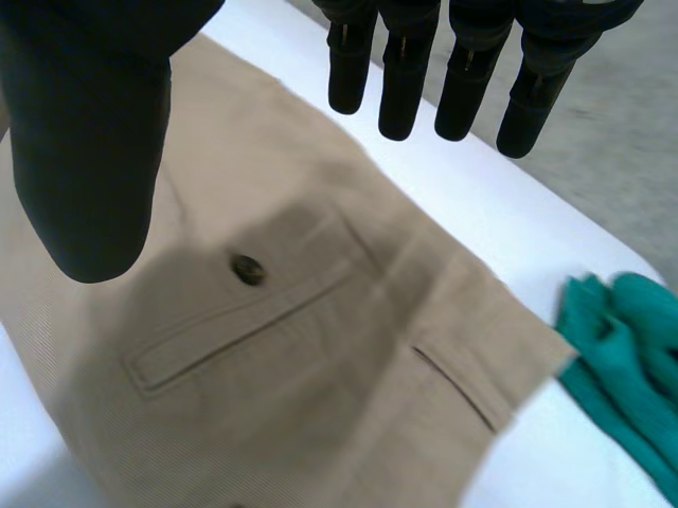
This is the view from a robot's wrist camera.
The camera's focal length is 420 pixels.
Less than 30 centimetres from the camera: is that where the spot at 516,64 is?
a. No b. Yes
a
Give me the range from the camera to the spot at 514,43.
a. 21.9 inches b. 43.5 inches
a
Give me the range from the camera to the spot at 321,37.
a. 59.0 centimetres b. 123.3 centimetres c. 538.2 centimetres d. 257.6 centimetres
a
